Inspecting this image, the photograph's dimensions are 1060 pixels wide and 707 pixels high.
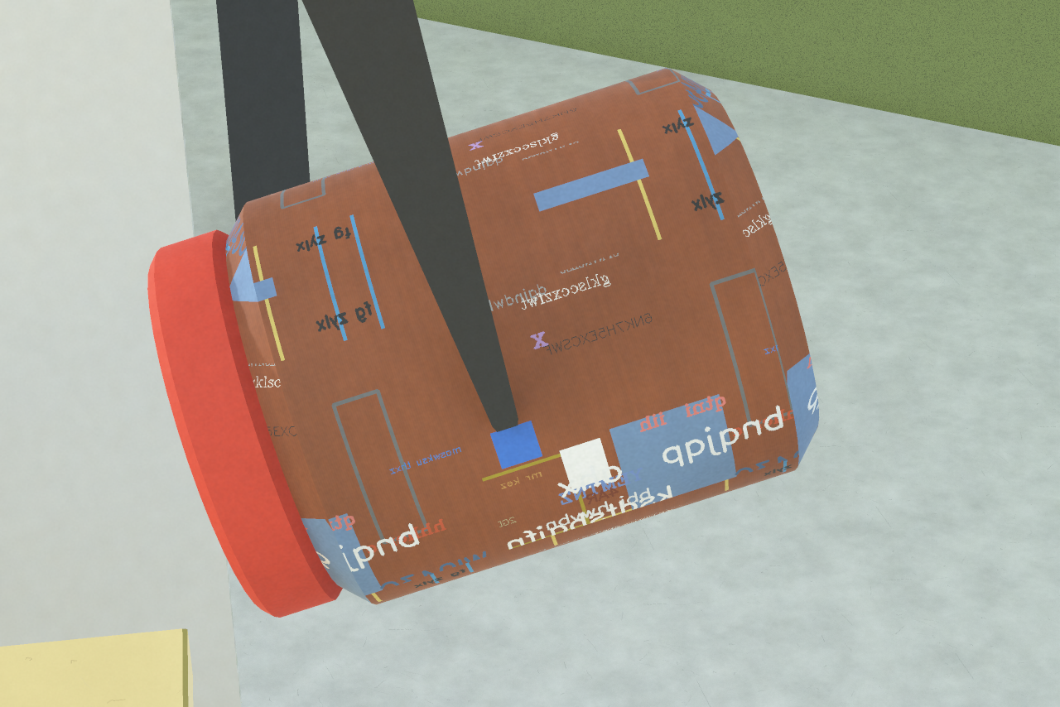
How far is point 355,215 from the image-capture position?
35.3cm

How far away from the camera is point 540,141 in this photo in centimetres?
35.6

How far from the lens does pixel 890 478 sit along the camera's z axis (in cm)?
255.8

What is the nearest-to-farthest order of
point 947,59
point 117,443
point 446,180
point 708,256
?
point 446,180
point 708,256
point 117,443
point 947,59

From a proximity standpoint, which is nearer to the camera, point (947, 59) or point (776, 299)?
point (776, 299)

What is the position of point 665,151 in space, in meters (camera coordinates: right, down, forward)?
(0.023, -0.035, 0.347)

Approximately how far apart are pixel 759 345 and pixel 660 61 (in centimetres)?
348.9

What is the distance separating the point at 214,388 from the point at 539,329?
0.186 feet

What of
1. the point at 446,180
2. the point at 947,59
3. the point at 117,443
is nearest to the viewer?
the point at 446,180

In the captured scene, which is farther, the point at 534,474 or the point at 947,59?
the point at 947,59

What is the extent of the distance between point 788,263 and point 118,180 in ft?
7.049

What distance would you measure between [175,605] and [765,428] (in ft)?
2.781

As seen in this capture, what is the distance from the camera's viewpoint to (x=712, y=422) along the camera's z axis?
349 mm

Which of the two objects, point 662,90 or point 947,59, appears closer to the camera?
point 662,90

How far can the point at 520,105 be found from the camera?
11.899ft

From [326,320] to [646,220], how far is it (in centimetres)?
5.7

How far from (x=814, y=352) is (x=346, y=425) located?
99.92 inches

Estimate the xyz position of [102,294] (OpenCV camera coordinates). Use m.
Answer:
(-0.224, -0.031, 1.049)

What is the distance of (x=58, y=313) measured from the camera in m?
1.050

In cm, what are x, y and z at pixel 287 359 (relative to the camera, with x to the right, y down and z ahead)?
(-4.1, 0.1, 34.1)

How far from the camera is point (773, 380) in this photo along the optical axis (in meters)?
0.346

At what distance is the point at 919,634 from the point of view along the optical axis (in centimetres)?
227.9

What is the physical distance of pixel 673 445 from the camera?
350 millimetres
